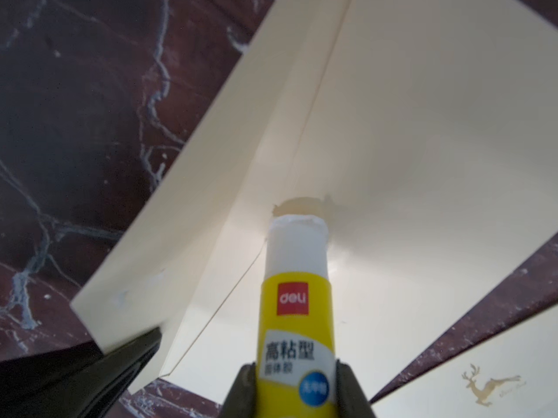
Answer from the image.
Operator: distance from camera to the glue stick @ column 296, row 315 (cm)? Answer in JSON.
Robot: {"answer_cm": 8.9}
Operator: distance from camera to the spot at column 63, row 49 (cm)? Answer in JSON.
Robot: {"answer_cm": 10.3}
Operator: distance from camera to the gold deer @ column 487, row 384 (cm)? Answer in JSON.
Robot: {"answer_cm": 14.4}
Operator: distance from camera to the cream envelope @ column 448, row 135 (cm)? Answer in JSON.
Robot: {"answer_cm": 9.6}
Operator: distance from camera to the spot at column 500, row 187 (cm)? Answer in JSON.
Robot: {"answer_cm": 10.1}
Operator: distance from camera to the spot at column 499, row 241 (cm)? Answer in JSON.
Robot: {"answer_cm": 11.0}
